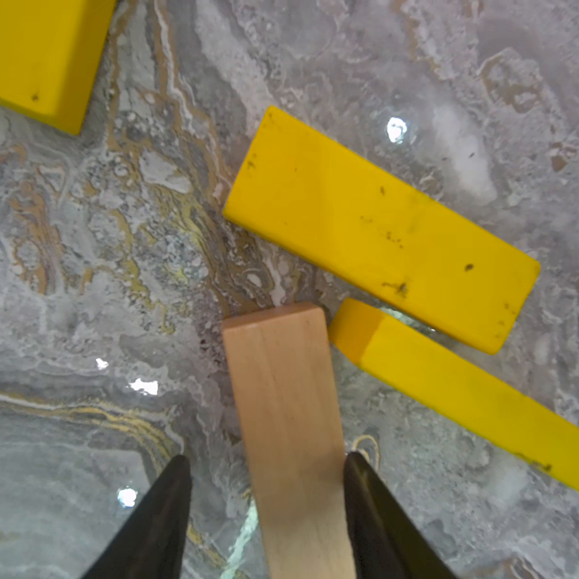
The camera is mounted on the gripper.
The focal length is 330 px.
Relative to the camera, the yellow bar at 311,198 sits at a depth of 0.09 m.
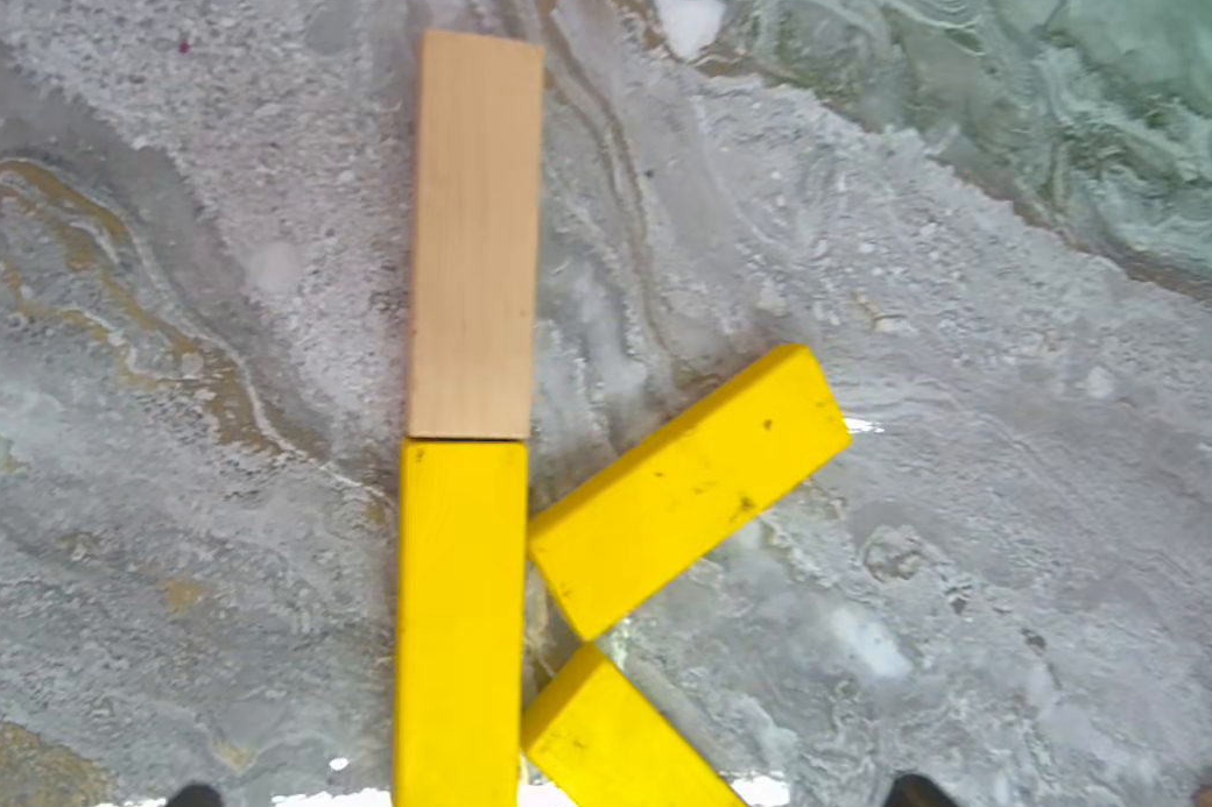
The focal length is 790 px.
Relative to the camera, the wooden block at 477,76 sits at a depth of 0.18 m.
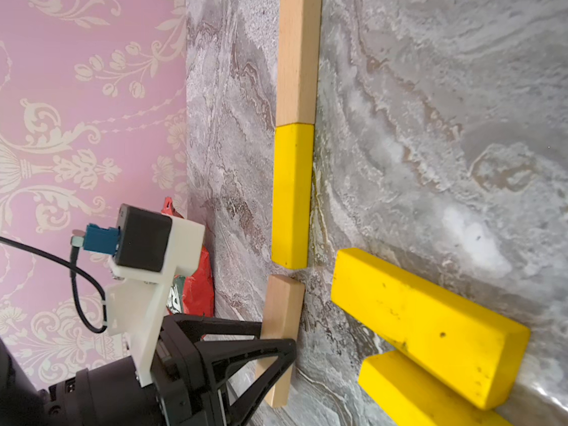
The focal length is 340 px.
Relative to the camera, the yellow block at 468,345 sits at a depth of 0.12 m.
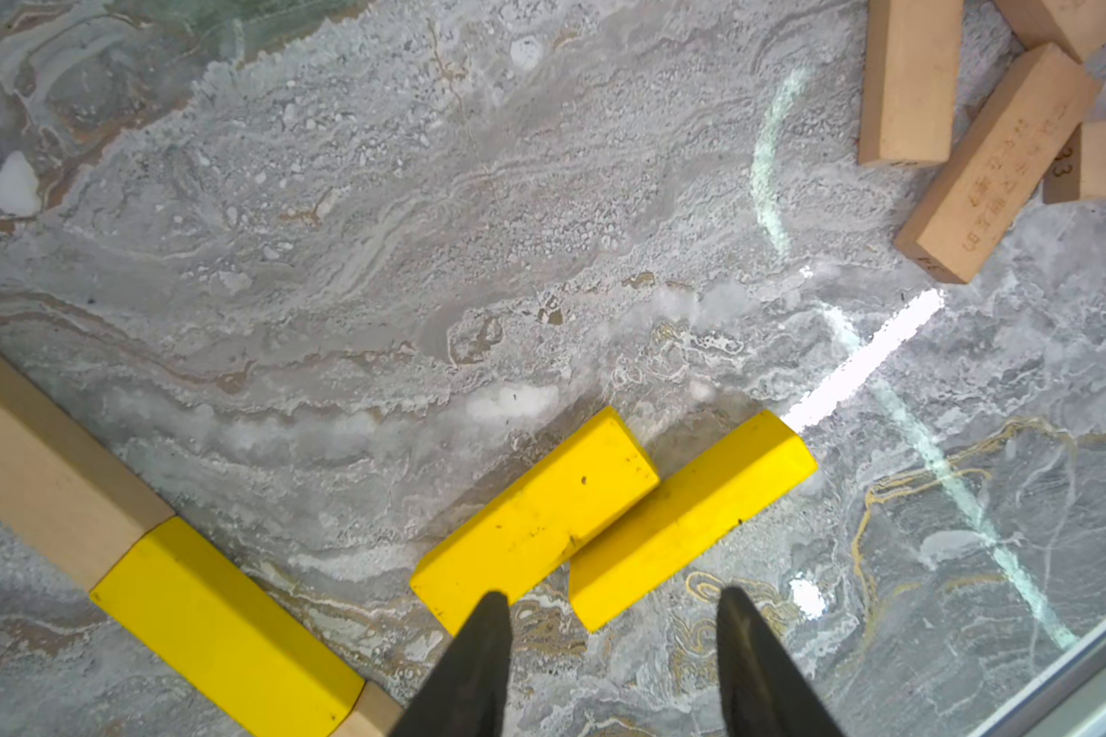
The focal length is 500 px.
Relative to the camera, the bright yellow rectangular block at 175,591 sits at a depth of 0.17 m.
